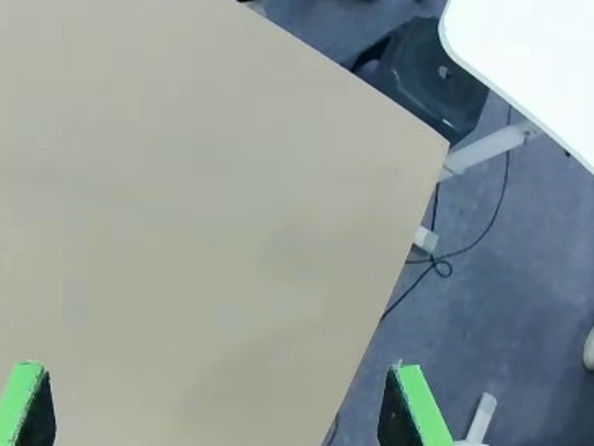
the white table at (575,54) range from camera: 94 centimetres
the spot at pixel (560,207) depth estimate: 205 centimetres
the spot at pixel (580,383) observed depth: 197 centimetres
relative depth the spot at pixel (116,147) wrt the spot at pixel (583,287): -142 centimetres
